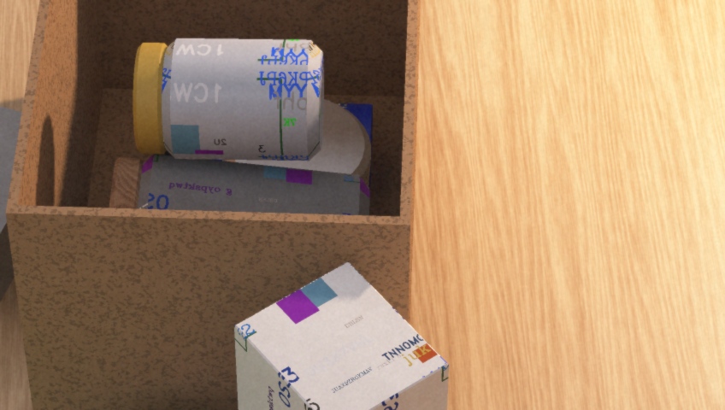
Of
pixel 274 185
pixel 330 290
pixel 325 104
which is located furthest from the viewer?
pixel 325 104

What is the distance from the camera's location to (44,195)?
1.511 m

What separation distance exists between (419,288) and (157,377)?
21.8cm

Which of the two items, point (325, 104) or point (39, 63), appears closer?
point (39, 63)

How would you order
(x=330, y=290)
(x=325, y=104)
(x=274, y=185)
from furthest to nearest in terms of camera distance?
(x=325, y=104) → (x=274, y=185) → (x=330, y=290)

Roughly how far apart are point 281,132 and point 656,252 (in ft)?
0.973

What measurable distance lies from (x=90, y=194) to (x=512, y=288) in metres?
0.260

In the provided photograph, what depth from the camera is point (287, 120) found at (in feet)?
4.885

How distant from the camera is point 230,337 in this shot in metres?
1.479

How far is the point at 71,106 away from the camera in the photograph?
161.5 centimetres

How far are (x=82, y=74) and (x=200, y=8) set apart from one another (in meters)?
0.094

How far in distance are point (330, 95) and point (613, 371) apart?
26.9 cm

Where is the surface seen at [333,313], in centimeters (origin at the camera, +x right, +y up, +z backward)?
(-1.4, -5.3, -139.0)

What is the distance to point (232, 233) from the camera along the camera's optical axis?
141.7cm

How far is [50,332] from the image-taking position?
4.859ft

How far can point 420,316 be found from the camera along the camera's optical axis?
1.652 m

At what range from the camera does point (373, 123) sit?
1.750 metres

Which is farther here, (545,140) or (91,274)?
(545,140)

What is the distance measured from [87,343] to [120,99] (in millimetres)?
308

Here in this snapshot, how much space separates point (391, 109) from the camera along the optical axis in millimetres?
1758

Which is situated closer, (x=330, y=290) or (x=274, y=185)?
(x=330, y=290)

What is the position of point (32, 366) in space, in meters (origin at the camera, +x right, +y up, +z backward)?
(-0.173, -0.085, -1.503)

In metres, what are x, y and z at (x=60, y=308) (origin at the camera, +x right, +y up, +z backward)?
(-0.155, -0.053, -1.466)
